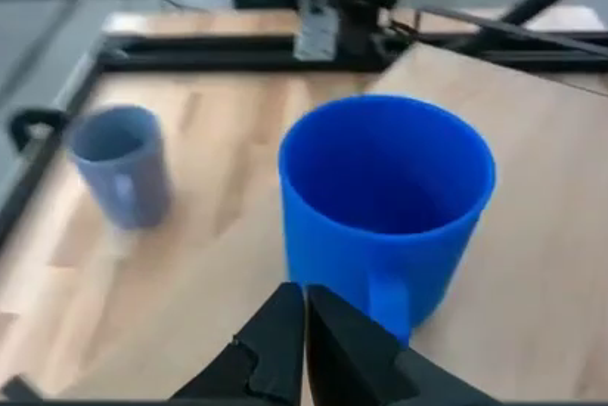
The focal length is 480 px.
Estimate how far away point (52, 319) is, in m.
0.467
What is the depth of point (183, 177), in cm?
58.8
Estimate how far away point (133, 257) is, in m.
0.511
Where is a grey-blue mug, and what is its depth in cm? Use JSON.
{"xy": [115, 136], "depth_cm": 47.9}
